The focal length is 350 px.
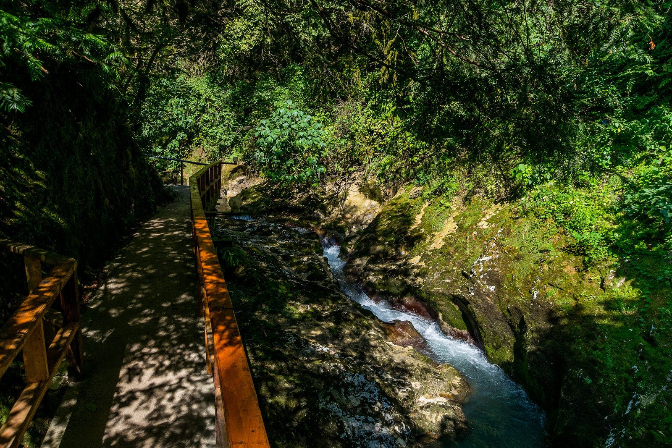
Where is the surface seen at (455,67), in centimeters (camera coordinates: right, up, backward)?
(147, 192, -427)

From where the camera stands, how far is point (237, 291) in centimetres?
566

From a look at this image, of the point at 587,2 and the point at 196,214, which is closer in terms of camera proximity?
the point at 587,2

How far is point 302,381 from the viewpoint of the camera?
4.11m

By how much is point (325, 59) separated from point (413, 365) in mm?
5352

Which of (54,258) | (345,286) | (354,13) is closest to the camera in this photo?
(54,258)

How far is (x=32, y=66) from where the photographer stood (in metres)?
2.63

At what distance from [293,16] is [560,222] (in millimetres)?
6370

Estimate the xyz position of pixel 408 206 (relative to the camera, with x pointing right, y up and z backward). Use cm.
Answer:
(217, 52, -1045)

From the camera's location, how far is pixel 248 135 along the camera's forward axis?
1700 centimetres

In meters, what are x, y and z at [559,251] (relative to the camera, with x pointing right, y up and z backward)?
(4.28, -0.52, -6.67)

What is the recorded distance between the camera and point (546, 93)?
12.6ft

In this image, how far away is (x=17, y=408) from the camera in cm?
211

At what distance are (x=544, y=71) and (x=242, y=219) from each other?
36.1ft

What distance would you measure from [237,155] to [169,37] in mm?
11252

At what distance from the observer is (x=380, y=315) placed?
25.7ft

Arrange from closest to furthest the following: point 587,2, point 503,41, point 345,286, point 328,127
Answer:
1. point 587,2
2. point 503,41
3. point 345,286
4. point 328,127

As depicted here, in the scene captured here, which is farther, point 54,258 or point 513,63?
point 513,63

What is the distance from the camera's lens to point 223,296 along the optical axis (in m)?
2.43

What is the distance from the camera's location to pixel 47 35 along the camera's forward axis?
10.8ft

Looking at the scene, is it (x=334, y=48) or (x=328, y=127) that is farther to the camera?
(x=328, y=127)

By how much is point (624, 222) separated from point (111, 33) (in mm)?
8957

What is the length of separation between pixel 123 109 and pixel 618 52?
850cm
